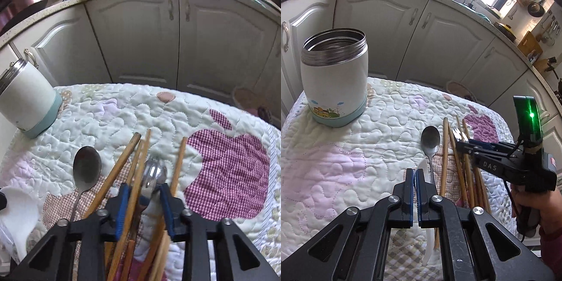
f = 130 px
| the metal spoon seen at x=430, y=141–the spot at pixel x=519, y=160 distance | 5.8 in |
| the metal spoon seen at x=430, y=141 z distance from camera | 8.9 in |
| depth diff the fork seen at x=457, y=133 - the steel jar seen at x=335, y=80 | 6.3 in |
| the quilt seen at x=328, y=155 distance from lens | 6.1 in |
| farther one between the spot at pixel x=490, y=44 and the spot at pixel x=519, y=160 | the spot at pixel x=490, y=44 |
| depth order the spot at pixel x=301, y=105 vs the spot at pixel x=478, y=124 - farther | the spot at pixel x=478, y=124 |
